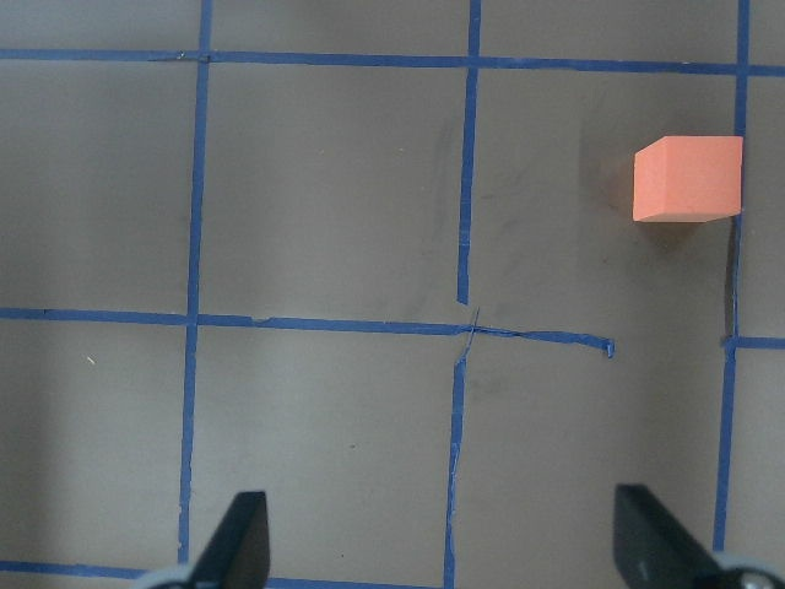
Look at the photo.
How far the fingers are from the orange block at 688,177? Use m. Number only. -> 0.386
